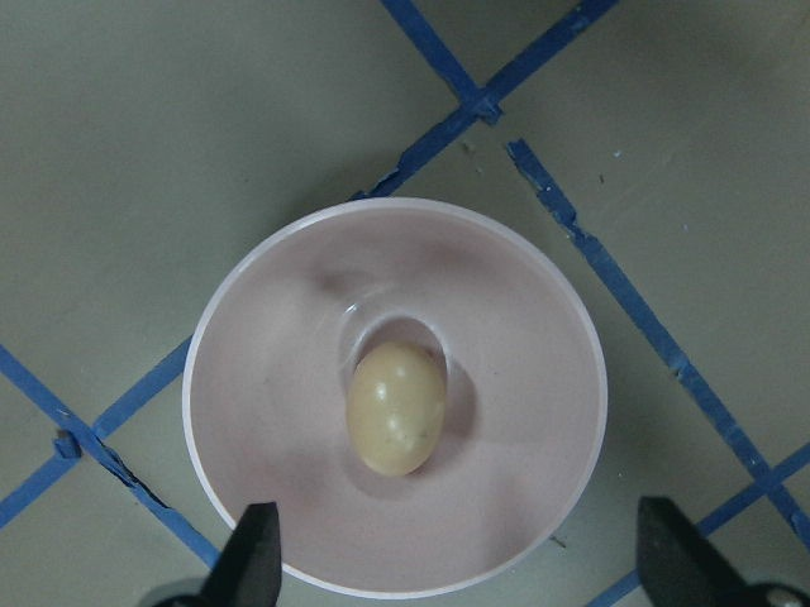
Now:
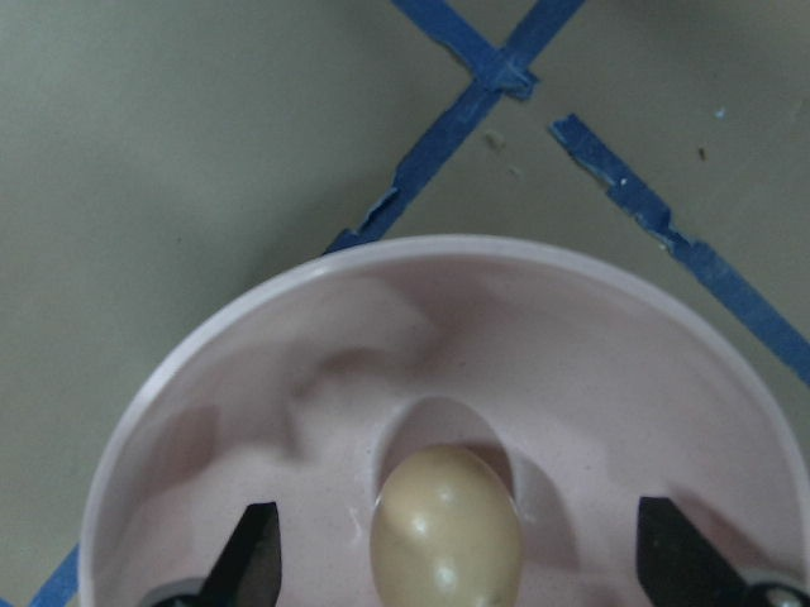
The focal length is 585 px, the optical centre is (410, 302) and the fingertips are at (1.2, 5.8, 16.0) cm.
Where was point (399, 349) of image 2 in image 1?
[385, 276]
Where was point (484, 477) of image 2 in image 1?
[427, 363]
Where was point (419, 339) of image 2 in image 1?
[399, 271]
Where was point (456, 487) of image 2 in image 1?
[408, 367]
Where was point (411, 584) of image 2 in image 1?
[369, 423]
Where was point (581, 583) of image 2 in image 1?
[480, 448]
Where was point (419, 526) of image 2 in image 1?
[380, 390]
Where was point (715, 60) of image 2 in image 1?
[619, 118]
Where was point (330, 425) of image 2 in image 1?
[334, 318]
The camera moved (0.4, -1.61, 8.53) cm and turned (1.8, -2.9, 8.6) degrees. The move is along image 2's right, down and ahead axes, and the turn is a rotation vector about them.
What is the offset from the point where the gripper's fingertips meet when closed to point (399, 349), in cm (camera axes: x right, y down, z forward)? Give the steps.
Same point in image 1: (385, 276)
Lens distortion: small
Corrected for the turn = (385, 276) rotated by (-1.8, 2.9, -8.6) degrees = (412, 296)
Parallax in y = 296 - 349 = -53 px
Pixels from centre = 296 - 302 = -6 px
Depth = (focal length · move down - pixels from centre · move ahead) / parallax = (585 · (-1.61) - (-6) · 8.53) / (-53) = (-941.85 - (-51.18)) / (-53) = -890.67 / (-53) = 16.8 cm
Right of the camera = (x - centre x) · depth / focal length = (399 - 410) · 16.8 / 585 = -0.3 cm
Down from the camera = (y - centre y) · depth / focal length = (349 - 302) · 16.8 / 585 = 1.3 cm
Offset = (right, down, depth) - fingertips = (-0.3, 1.3, 16.8) - (1.2, 5.8, 16.0) = (-1.5, -4.5, 0.8) cm
Between the fingers? no
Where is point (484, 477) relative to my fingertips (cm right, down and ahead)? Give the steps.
Same point in image 1: (427, 363)
Lens distortion: small
Corrected for the turn = (427, 363) rotated by (-1.8, 2.9, -8.6) degrees = (467, 376)
Parallax in y = 376 - 477 = -101 px
Pixels from centre = 376 - 302 = 74 px
Depth = (focal length · move down - pixels from centre · move ahead) / parallax = (585 · (-1.61) - 74 · 8.53) / (-101) = (-941.85 - 631.22) / (-101) = -1573.07 / (-101) = 15.6 cm
Right of the camera = (x - centre x) · depth / focal length = (484 - 410) · 15.6 / 585 = 2.0 cm
Down from the camera = (y - centre y) · depth / focal length = (477 - 302) · 15.6 / 585 = 4.7 cm
Offset = (right, down, depth) - fingertips = (2.0, 4.7, 15.6) - (1.2, 5.8, 16.0) = (0.8, -1.1, -0.4) cm
Between the fingers? maybe
